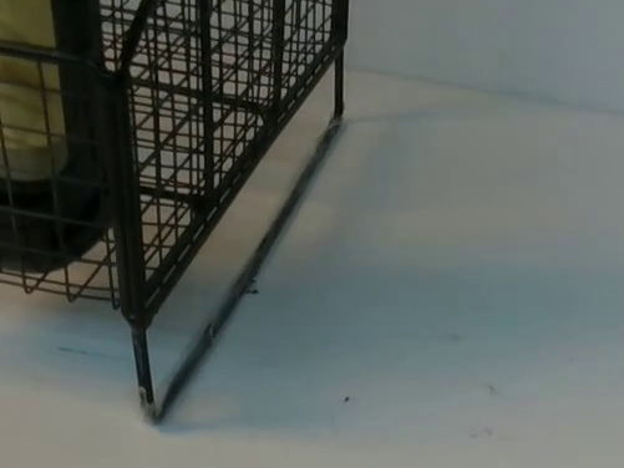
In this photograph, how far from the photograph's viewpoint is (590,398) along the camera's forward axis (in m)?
0.391

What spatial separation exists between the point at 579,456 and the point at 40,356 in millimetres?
192

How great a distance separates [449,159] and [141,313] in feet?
0.747

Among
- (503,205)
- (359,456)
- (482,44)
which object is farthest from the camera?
(482,44)

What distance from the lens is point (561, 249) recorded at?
473mm

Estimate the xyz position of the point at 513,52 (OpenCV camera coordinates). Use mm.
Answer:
(103, -93, 581)

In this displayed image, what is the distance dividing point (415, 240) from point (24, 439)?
180mm

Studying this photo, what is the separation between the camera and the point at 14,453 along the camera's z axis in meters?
0.373

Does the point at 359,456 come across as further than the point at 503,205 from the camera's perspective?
No

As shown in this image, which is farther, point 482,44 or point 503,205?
point 482,44

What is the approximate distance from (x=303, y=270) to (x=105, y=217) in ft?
0.394

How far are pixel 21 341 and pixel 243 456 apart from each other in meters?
0.101

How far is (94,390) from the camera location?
399mm

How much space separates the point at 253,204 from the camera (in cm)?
50.3

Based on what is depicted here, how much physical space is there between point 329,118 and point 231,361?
19.3 centimetres

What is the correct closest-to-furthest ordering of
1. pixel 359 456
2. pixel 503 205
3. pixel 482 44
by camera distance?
pixel 359 456 < pixel 503 205 < pixel 482 44

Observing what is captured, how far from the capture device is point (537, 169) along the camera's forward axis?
0.532m

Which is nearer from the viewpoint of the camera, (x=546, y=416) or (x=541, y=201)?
(x=546, y=416)

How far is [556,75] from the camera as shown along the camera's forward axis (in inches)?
22.87

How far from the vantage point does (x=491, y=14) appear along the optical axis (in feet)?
1.884

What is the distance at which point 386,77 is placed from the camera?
2.012 ft

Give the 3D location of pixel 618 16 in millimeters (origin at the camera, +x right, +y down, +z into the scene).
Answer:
(150, -108, 553)

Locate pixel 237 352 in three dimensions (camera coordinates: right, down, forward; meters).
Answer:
(-0.027, 0.043, 0.416)
